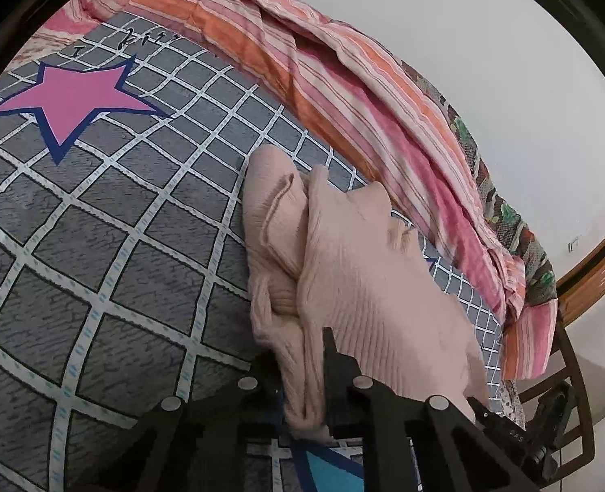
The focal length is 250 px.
Need to know if pixel x=312, y=219 is further from the camera than pixel x=432, y=139.
1. No 2. Yes
1
Distance of pixel x=332, y=212 from the lens?
1. 8.8 centimetres 2. 16.5 centimetres 3. 4.7 centimetres 4. 31.1 centimetres
2
If I'm looking through this camera, how far away is pixel x=231, y=326?
1. 10.6 centimetres 2. 6.1 centimetres 3. 3.5 centimetres
1
